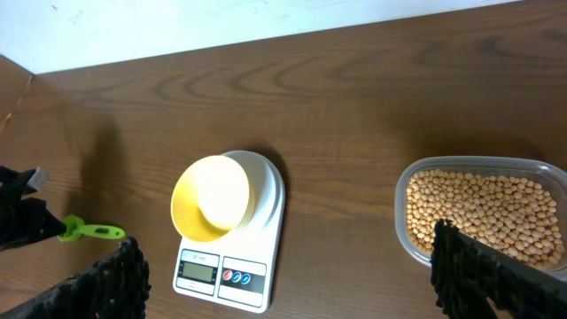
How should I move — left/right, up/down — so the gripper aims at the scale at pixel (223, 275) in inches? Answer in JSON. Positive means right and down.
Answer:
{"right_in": -3.2, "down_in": 9.6}
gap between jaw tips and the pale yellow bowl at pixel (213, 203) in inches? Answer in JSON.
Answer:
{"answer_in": 13.6}
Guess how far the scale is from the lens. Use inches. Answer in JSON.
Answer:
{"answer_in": 15.8}
